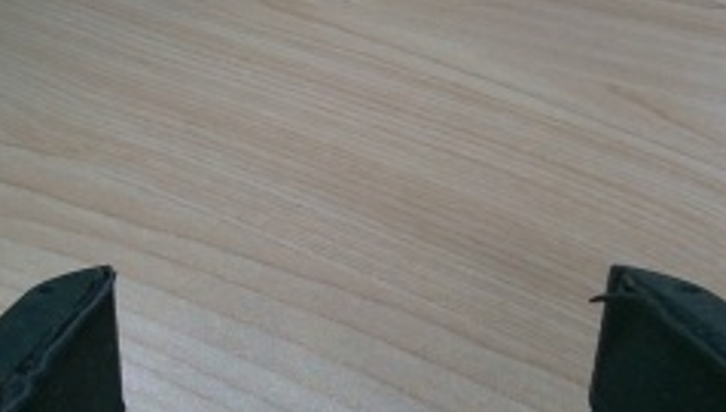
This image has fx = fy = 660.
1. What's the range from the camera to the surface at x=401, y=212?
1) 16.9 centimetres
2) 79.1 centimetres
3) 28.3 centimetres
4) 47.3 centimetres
1
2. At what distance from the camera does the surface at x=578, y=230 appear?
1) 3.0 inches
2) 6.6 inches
2
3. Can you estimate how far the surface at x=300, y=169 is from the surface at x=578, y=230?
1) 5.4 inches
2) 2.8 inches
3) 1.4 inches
2
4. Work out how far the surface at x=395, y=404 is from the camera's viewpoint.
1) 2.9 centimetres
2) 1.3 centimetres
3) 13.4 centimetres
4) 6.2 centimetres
3
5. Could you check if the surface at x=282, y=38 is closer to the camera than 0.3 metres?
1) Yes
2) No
1
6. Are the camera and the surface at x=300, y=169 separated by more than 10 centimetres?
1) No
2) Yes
2
